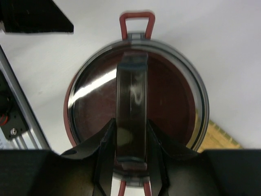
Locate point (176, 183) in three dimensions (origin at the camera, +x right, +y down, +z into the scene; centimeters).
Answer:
(1.5, 2.9, 5.4)

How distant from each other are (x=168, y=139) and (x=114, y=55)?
106 millimetres

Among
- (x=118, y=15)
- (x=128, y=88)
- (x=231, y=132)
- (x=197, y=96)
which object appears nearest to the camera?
(x=128, y=88)

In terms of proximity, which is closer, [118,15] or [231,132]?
[231,132]

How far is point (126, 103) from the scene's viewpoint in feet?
0.392

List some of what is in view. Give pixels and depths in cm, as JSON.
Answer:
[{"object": "lid handle", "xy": [130, 85], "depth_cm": 11.8}]

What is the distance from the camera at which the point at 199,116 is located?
165 millimetres

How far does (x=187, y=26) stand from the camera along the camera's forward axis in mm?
392

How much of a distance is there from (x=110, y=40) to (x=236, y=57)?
1.029 feet

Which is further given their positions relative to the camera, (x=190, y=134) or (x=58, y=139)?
(x=58, y=139)

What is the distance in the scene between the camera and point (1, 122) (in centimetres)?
43.9

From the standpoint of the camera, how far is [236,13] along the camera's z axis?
1.245ft

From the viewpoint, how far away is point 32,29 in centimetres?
19.3

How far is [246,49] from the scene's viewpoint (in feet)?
1.237

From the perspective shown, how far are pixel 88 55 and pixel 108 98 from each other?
295mm

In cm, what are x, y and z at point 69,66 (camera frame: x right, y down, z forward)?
(-16.8, -8.7, 42.6)

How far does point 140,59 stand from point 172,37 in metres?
0.310

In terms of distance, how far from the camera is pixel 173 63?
157 millimetres
